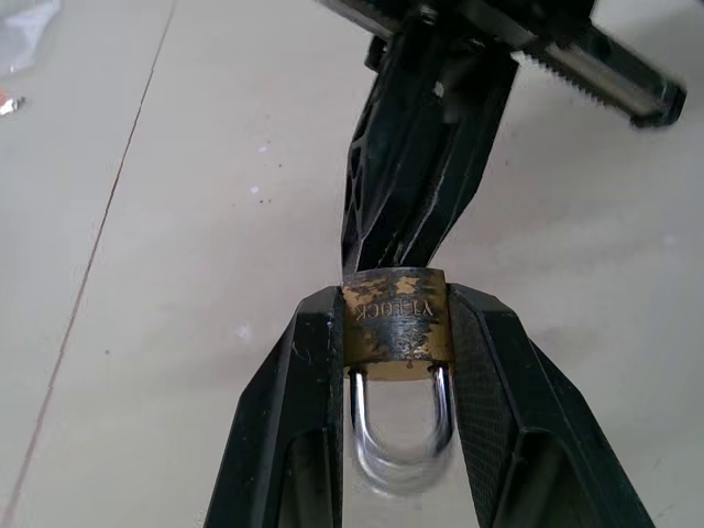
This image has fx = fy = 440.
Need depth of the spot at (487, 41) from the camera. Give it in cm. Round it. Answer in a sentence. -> From the lens, the spot at (487, 41) is about 10 centimetres away.
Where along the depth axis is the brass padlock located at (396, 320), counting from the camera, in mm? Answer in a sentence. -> The z-distance from the camera to the brass padlock located at (396, 320) is 92 millimetres.
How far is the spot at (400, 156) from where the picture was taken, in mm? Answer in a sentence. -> From the lens, the spot at (400, 156) is about 100 millimetres away.
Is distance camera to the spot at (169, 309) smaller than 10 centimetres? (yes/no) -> no
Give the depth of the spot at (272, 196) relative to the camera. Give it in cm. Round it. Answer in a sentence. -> In camera coordinates, the spot at (272, 196) has a depth of 24 centimetres.
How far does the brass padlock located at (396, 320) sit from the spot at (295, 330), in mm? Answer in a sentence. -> The straight-line distance between the spot at (295, 330) and the brass padlock located at (396, 320) is 24 millimetres.
